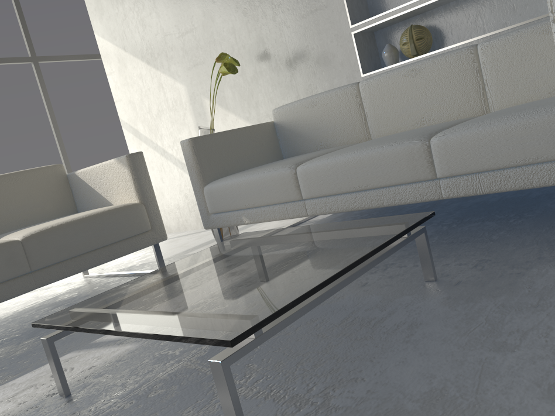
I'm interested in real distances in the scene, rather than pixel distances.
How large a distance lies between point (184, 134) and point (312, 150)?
4.27ft

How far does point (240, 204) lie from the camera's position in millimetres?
2275

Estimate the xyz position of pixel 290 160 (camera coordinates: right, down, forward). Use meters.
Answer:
(0.06, -0.21, 2.28)

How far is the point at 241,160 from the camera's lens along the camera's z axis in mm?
2622

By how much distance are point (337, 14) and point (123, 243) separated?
5.14 ft

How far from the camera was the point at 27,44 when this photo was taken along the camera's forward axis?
470 centimetres

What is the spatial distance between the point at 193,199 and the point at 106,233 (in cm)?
156

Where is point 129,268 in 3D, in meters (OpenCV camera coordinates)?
(-0.83, 0.34, 2.93)

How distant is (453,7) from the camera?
2511 mm

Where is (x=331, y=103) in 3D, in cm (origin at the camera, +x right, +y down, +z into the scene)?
(26, -52, 256)

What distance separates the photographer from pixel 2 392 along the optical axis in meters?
1.42

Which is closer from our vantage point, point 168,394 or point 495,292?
point 168,394

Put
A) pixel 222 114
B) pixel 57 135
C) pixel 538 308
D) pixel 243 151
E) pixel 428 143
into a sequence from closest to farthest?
pixel 538 308 → pixel 428 143 → pixel 243 151 → pixel 222 114 → pixel 57 135

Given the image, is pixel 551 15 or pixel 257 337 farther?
pixel 257 337

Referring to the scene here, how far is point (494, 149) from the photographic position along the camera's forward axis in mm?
1525

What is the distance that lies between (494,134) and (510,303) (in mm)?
588

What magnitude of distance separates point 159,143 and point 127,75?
0.58 meters

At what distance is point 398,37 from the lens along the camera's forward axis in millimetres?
2726

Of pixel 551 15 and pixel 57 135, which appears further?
pixel 57 135

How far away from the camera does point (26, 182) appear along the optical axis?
2.63 meters

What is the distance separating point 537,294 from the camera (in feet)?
3.74

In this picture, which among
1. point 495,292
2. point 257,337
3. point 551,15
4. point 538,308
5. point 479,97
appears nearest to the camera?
point 551,15

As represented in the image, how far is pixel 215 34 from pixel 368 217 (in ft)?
5.13
